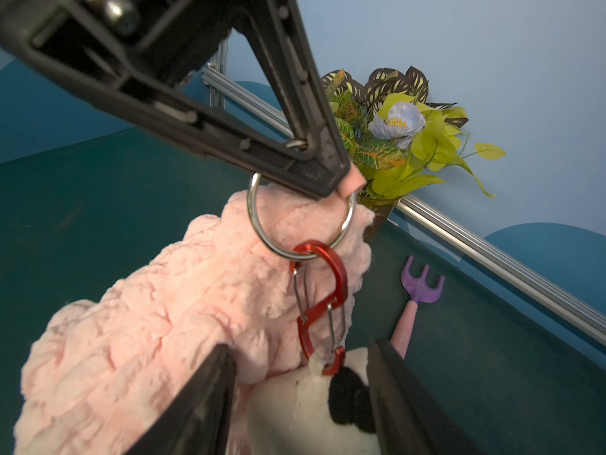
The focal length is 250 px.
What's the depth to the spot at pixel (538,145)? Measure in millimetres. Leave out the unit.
418
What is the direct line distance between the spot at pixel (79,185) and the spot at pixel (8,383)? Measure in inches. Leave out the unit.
12.7
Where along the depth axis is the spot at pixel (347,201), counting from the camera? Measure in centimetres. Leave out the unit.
10.0
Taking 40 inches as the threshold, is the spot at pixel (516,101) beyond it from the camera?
Nope.
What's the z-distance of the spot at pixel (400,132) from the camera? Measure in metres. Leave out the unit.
0.314
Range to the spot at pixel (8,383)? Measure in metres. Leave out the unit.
0.276
